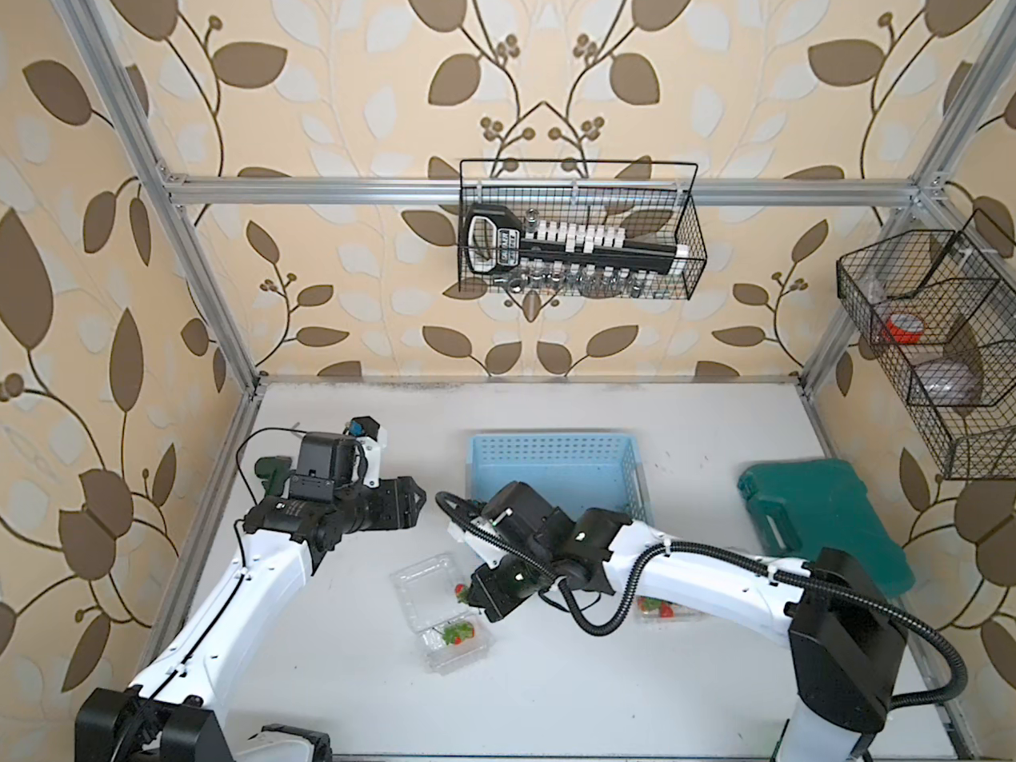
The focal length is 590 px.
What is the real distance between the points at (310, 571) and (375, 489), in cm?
18.6
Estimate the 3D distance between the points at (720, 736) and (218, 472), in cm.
98.2
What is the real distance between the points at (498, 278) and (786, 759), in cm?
71.0
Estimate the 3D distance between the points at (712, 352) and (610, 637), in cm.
83.2
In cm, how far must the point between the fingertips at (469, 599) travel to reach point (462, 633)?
8.7
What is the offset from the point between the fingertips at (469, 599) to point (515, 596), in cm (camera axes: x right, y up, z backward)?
6.1, 2.9, 9.2
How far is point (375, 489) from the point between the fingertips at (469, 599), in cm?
20.7
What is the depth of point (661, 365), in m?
1.247
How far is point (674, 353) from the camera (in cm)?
122.1
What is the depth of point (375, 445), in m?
0.769
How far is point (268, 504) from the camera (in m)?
0.598
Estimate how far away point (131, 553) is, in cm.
89.1
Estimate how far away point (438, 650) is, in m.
0.880
